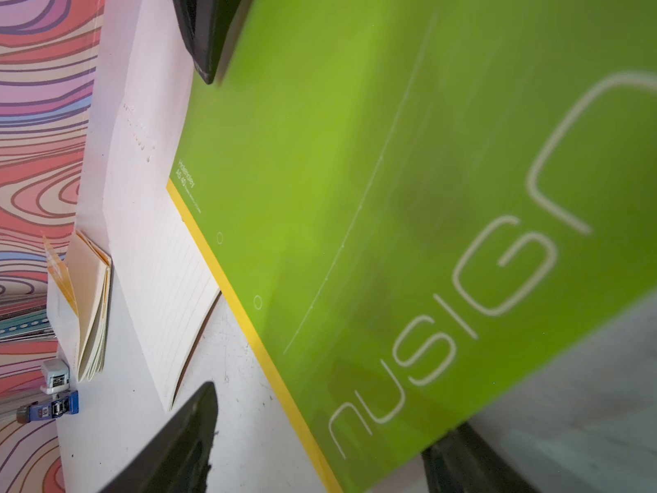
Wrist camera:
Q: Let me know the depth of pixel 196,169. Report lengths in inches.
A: around 6.8 in
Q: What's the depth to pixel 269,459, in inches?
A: around 5.9 in
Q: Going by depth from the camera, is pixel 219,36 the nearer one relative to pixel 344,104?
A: nope
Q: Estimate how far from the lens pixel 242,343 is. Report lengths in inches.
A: around 6.3 in
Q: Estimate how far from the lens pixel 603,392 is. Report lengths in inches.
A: around 3.0 in
